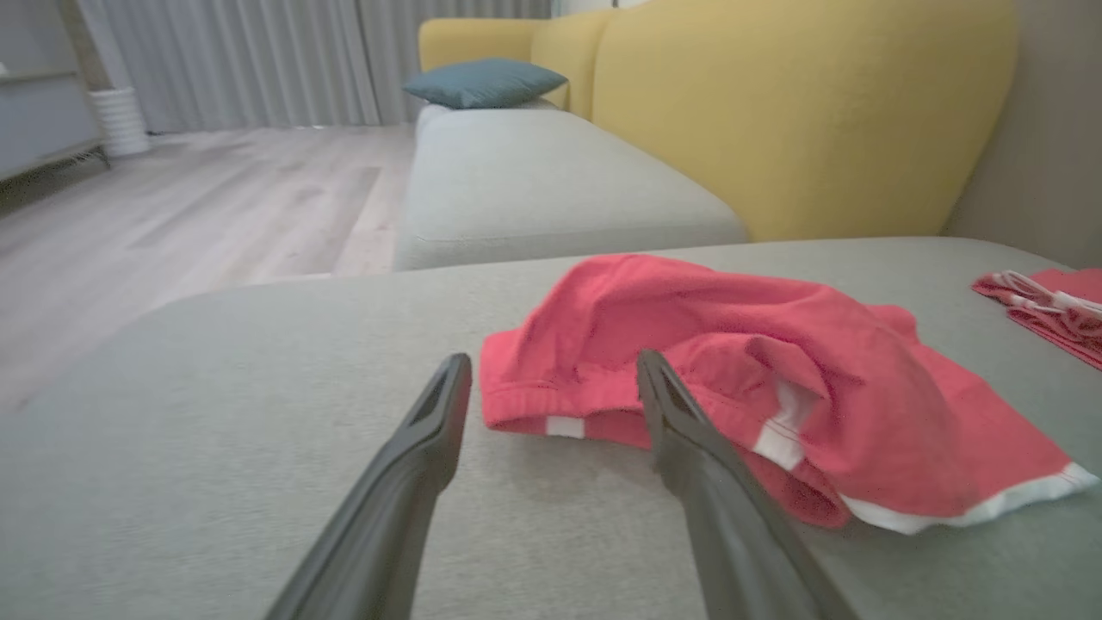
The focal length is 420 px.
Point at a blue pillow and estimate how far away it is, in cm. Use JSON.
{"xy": [492, 83], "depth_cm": 152.4}
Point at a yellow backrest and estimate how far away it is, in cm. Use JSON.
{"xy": [816, 106], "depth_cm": 57.9}
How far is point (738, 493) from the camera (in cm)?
6.7
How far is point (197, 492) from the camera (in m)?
0.208
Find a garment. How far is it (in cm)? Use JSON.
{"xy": [874, 436], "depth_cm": 16.1}
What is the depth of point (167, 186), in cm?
192.2
